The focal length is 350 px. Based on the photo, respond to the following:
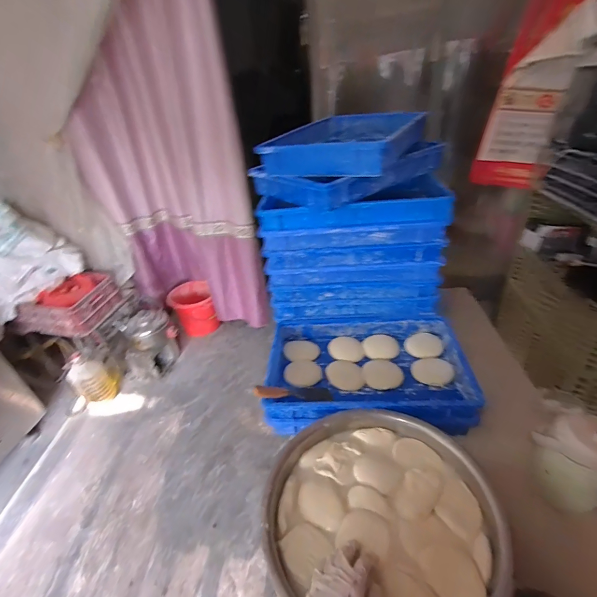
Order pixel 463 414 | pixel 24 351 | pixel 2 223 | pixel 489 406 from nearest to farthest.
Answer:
pixel 463 414 → pixel 489 406 → pixel 2 223 → pixel 24 351

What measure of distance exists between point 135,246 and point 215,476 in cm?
141.5

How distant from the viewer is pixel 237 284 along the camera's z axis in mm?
2225

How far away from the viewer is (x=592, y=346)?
1.047 meters

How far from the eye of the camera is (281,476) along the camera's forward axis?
647 millimetres

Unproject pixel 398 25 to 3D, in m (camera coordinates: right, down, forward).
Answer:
(0.351, -0.956, 1.221)

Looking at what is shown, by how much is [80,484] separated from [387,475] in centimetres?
163.4

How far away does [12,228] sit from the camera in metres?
1.814

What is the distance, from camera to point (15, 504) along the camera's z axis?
1602 mm

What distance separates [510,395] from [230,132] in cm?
164.6

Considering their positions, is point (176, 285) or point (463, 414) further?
point (176, 285)

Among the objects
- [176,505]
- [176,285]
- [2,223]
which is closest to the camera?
[176,505]

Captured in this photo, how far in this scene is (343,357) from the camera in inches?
38.16

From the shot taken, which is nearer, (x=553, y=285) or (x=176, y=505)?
(x=553, y=285)

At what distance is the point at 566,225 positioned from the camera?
4.246 feet

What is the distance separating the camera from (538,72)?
3.961ft

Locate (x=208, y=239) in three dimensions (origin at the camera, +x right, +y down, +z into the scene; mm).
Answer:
(-525, -342, 2034)

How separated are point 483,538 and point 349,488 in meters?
0.217

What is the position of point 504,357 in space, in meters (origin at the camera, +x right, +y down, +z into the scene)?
(0.641, 0.184, 1.085)

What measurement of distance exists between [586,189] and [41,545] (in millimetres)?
2348

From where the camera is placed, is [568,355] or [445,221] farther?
[568,355]

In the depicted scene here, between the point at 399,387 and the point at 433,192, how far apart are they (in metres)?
0.523

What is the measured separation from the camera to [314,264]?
0.923m
